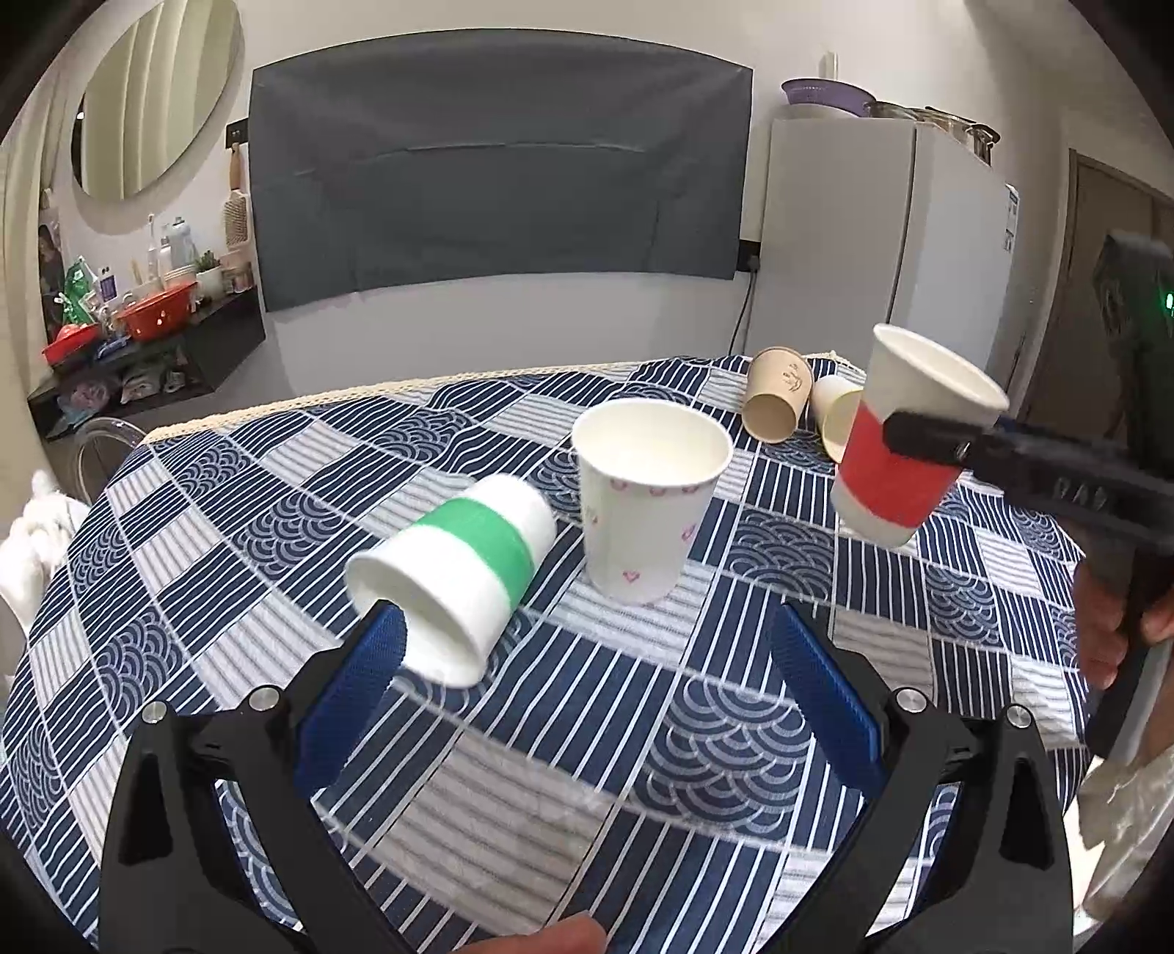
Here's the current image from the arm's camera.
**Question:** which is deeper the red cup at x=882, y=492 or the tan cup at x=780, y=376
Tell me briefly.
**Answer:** The tan cup sits farther back.

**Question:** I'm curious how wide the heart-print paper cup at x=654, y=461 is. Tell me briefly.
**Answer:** About 6.0 centimeters across.

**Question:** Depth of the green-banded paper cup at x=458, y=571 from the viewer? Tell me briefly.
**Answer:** It's roughly 16.6 centimeters from the lens.

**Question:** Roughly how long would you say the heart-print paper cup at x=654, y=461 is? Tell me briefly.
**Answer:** 10.2 centimeters.

